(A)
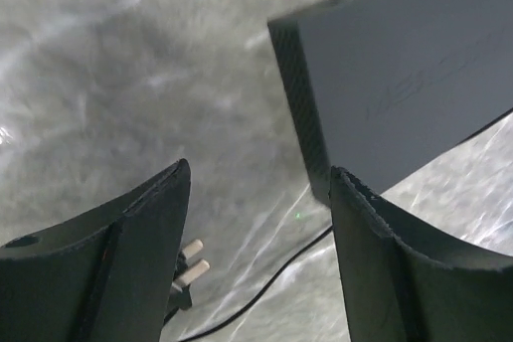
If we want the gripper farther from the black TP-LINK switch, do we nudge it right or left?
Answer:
Left.
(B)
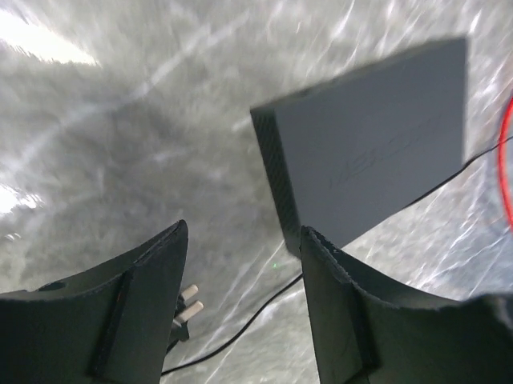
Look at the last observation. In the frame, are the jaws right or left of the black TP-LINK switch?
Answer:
Left.
